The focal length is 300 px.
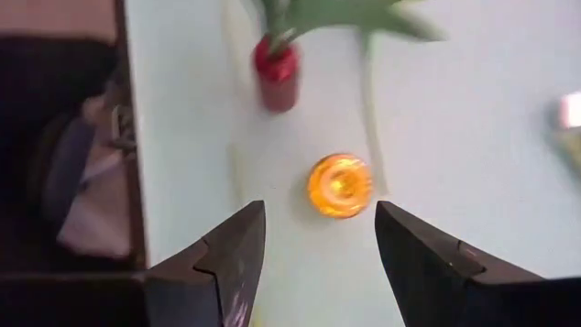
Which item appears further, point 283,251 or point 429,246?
point 283,251

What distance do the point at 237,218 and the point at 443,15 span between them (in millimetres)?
495

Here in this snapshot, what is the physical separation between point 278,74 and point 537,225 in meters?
0.41

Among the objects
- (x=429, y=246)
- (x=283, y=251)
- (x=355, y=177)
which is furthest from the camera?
(x=283, y=251)

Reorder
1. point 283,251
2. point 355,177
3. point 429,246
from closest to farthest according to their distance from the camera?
point 429,246 < point 355,177 < point 283,251

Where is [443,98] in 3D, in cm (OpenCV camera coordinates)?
(22.4, -9.5, 42.7)

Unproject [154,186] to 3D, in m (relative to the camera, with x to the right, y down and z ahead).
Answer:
(-0.184, 0.031, 0.401)

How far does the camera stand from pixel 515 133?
0.42m

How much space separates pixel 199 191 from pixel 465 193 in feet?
1.21

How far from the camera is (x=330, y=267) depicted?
0.39m

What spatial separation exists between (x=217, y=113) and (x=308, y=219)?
0.637 feet

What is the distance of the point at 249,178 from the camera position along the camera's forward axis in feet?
1.33

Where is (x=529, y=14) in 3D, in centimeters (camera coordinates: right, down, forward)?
(36.7, -23.0, 44.6)

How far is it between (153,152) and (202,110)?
8.9cm

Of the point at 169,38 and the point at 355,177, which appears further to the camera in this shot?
the point at 169,38

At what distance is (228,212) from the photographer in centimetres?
40.0

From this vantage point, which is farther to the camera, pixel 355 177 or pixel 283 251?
pixel 283 251

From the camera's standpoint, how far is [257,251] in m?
0.09

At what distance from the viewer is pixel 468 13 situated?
1.457ft

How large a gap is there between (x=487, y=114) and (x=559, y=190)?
0.15 metres

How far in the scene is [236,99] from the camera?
420mm

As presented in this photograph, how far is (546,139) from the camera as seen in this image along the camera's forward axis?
1.386ft

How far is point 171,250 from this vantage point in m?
0.39
